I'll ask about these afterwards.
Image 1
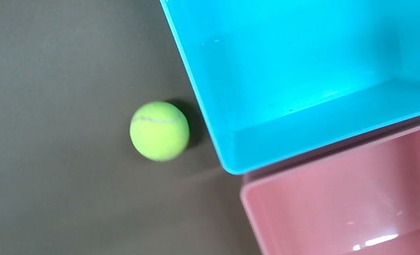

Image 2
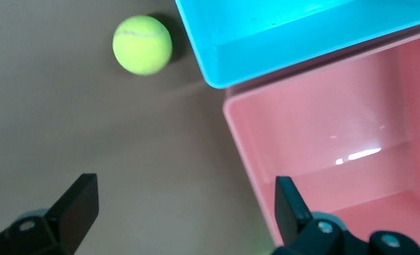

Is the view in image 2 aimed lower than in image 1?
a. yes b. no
a
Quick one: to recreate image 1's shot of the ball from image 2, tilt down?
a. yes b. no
b
